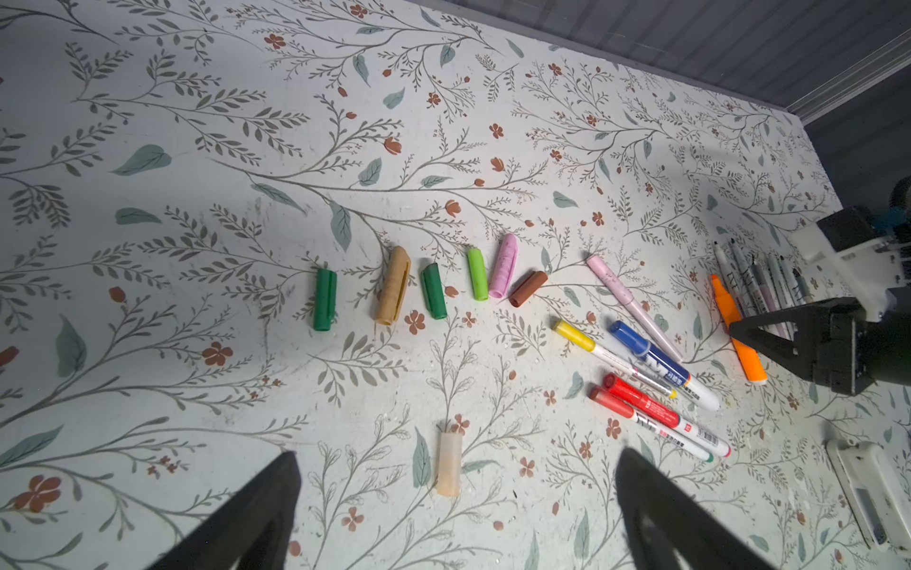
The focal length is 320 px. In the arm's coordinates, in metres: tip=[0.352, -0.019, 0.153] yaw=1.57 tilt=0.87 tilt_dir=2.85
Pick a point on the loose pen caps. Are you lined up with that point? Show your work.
Loose pen caps: pixel (433, 291)
Spot straight below the gripper: (386, 439)
Gap right in the image: about 0.028 m
Gap up in the image: about 0.099 m
Image right, in the arm's axes = (cos(yaw), sin(yaw)) = (cos(1.57), sin(1.57)) = (0.001, 1.000)
Image up, in the arm's axes = (-sin(yaw), cos(yaw)) = (-1.000, 0.001)
Move = gap right * image right + gap up * image up = 0.028 * (0.001, 1.000) + 0.099 * (-1.000, 0.001) = (-0.099, 0.028) m
Target = tip + move = (0.352, -0.019) + (-0.099, 0.028) = (0.253, 0.009) m
Distance to move = sqrt((-0.099)^2 + 0.028^2) = 0.103 m
Lined up (within 0.02 m)? 0.103 >= 0.02, so no
